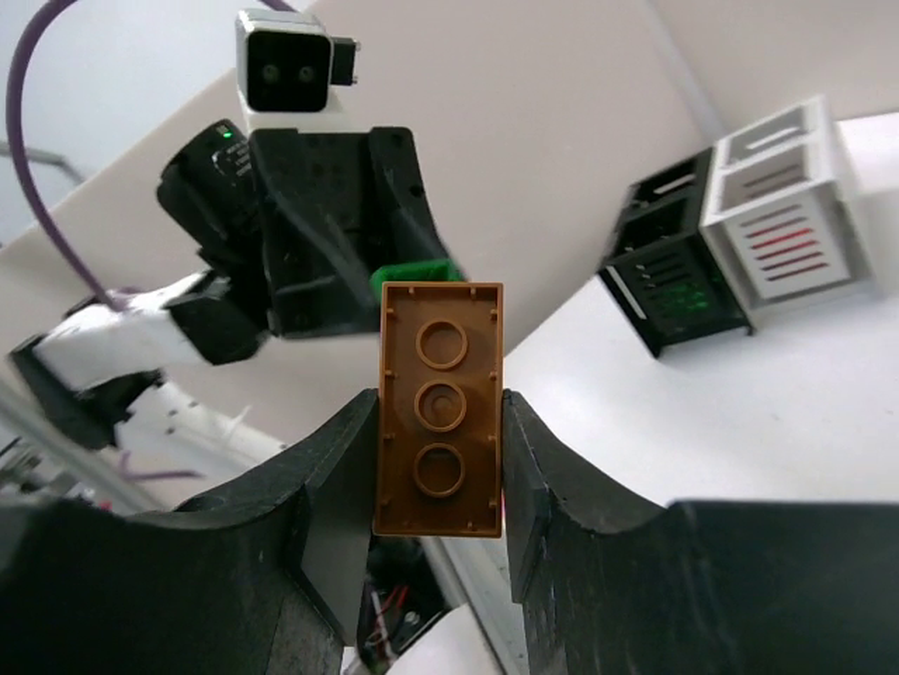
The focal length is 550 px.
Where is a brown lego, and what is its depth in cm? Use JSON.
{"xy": [441, 329], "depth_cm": 14.4}
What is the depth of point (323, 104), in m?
0.289
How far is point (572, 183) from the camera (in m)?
0.890
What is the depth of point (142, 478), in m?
0.763
